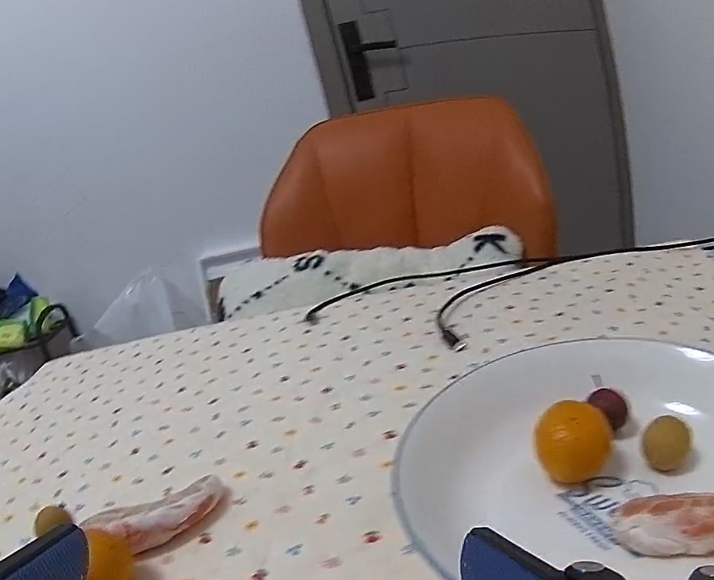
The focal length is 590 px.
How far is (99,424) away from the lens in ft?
1.38

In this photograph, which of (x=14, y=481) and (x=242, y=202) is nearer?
(x=14, y=481)

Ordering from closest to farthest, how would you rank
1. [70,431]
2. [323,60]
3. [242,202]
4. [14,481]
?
1. [14,481]
2. [70,431]
3. [323,60]
4. [242,202]

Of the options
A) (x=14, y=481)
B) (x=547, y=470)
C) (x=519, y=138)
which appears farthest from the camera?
(x=519, y=138)

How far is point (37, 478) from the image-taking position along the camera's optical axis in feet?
1.17

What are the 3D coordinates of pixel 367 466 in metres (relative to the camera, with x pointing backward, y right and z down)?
(-0.314, 0.007, 0.095)

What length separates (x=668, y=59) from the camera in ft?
4.11

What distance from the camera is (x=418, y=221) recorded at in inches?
36.94

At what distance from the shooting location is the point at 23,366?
1.68 m

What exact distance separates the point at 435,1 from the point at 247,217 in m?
0.86

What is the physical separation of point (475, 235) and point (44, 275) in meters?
1.57

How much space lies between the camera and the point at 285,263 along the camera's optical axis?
0.90 metres

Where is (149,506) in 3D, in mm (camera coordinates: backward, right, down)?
(-282, -108, 112)

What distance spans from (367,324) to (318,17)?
4.384 feet

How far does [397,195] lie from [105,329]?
3.432 ft

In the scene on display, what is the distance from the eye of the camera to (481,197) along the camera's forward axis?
862 millimetres

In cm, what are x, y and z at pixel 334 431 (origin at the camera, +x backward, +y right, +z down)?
(-35.4, -1.3, 8.5)

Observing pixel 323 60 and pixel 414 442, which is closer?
pixel 414 442

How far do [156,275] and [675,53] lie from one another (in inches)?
59.84

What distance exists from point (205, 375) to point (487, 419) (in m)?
0.26

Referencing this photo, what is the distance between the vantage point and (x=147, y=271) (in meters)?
1.81

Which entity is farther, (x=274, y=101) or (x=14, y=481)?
(x=274, y=101)

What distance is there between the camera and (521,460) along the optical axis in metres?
0.28
